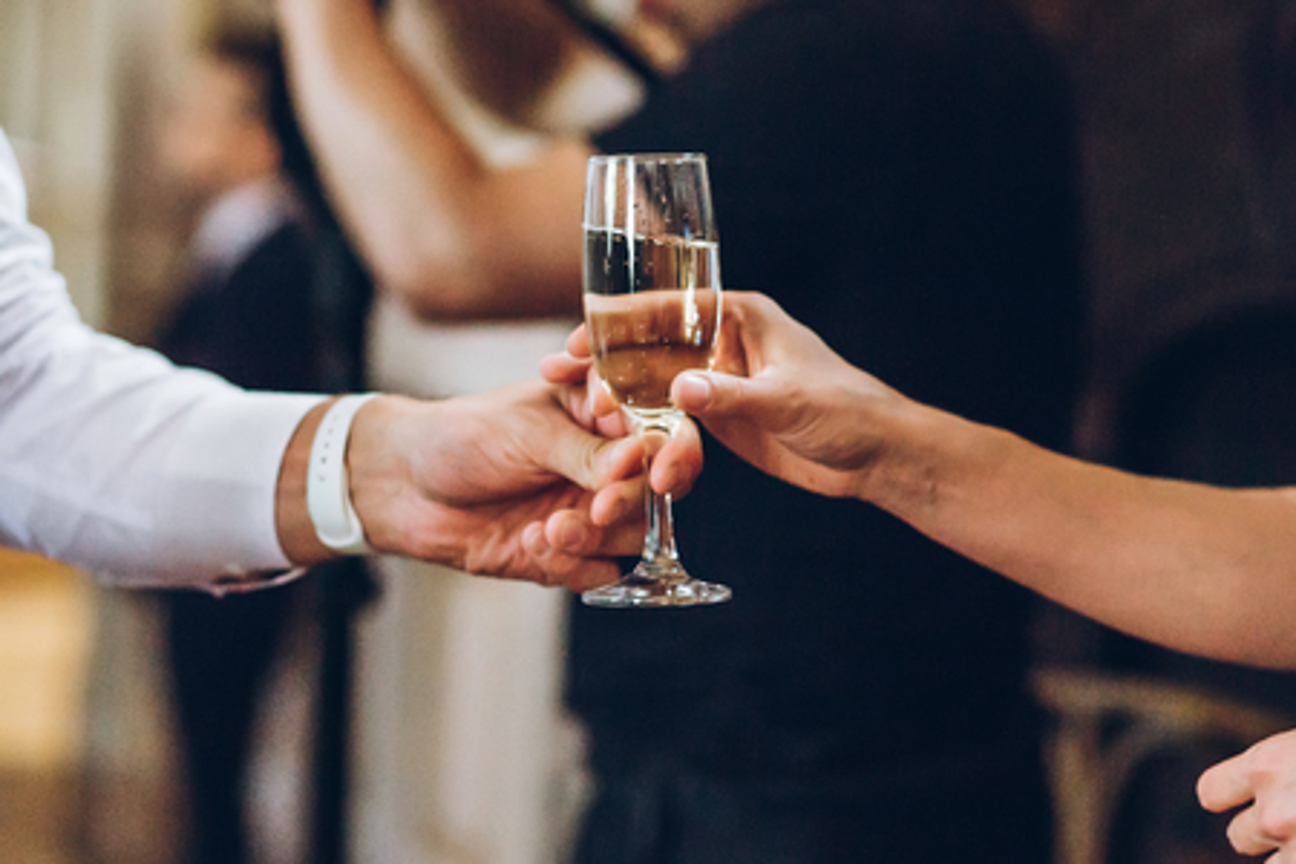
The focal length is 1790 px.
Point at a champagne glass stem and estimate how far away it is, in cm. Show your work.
Position in the image: (658, 505)
Opposite edges: (655, 419), (660, 577)
Span in pixels = √((660 − 655)² + (577 − 419)²) = 158 px
Actual span ≈ 7.1 cm
Distance from the camera = focal length × actual span ÷ span in pixels = 1790 × 7.1 ÷ 158 = 80.4 cm
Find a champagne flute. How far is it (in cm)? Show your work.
Position in the image: (652, 326)
Opposite edges: (646, 159), (658, 603)
Span in pixels = √((658 − 646)² + (603 − 159)²) = 444 px
Actual span ≈ 18.2 cm
Distance from the camera = focal length × actual span ÷ span in pixels = 1790 × 18.2 ÷ 444 = 73.4 cm
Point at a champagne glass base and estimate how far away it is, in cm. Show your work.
Position in the image: (658, 588)
Opposite edges: (583, 594), (727, 588)
Span in pixels = √((727 − 583)² + (594 − 588)²) = 144 px
Actual span ≈ 6.3 cm
Distance from the camera = focal length × actual span ÷ span in pixels = 1790 × 6.3 ÷ 144 = 78.3 cm
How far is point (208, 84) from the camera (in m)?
0.964
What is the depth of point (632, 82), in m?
1.006
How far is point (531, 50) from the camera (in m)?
0.994
